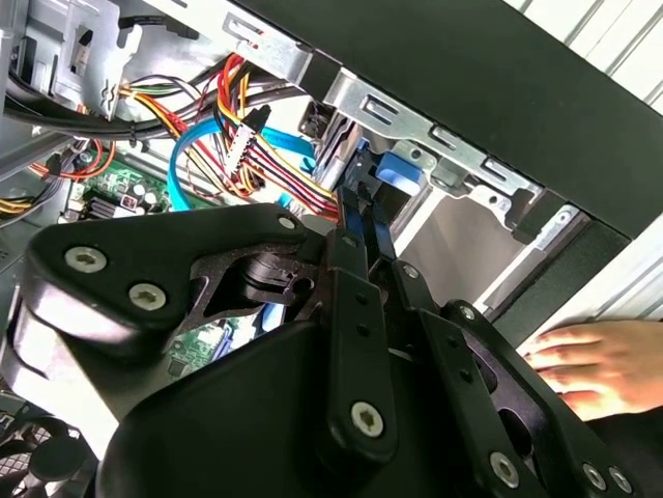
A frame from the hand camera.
In the real scene, point x=448, y=211 and point x=283, y=20 are separated by 0.196 m, point to point.
Point x=576, y=470 and point x=263, y=217 sit about 0.087 m from each other.
Of point x=576, y=470 and point x=263, y=217, the camera is farther from point x=263, y=217.
